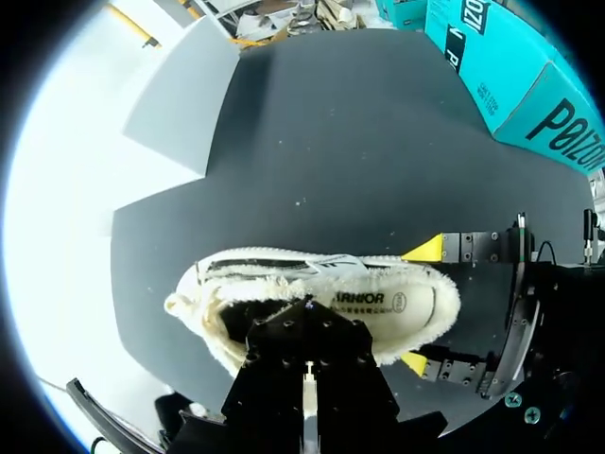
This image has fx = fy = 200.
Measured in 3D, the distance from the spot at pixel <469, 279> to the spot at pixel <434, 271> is 7.5 centimeters.
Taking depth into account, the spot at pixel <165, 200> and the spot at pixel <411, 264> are 34.0 centimeters apart.
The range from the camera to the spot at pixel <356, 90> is 20.1 centimeters.
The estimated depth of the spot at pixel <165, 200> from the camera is 26.0 centimeters.
